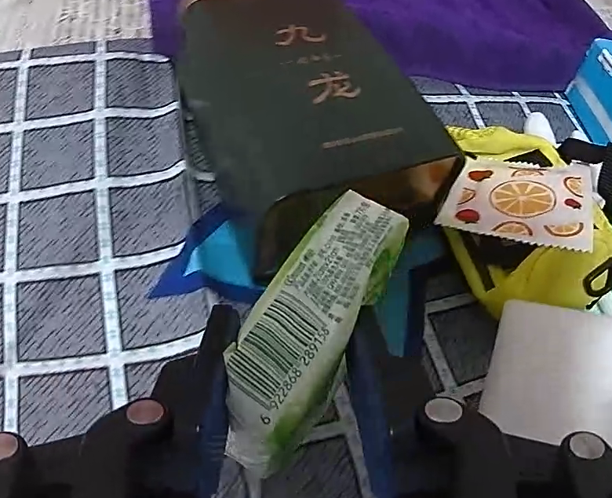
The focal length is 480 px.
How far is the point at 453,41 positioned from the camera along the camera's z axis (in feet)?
0.826

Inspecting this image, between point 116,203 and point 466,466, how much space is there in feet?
0.570

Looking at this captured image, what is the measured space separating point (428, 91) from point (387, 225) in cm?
16.8

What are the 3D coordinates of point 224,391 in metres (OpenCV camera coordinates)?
(-0.016, 0.029, 0.094)

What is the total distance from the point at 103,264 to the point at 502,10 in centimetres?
35.4

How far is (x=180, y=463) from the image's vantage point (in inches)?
2.83

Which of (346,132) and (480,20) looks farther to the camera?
(480,20)

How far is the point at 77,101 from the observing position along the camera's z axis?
0.211m

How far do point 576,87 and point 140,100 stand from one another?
10.93 inches

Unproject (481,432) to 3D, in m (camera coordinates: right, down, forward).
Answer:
(0.029, 0.031, 0.074)

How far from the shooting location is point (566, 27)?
339 millimetres

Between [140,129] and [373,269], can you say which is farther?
[140,129]

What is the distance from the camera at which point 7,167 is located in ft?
0.625

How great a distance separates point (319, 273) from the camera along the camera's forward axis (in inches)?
4.54

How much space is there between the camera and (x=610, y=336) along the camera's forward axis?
0.135 meters

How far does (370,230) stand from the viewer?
0.414 ft

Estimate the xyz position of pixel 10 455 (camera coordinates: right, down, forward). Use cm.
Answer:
(-4.7, 3.5, 6.3)

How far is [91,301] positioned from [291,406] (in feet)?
0.363

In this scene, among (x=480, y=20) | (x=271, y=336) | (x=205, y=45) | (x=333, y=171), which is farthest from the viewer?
(x=480, y=20)

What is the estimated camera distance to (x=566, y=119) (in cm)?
28.2

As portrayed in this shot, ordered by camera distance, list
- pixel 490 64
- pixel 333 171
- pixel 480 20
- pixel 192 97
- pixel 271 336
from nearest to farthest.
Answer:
pixel 271 336, pixel 333 171, pixel 192 97, pixel 490 64, pixel 480 20

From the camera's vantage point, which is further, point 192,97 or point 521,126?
point 521,126

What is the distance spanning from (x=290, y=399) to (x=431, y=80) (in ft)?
0.760
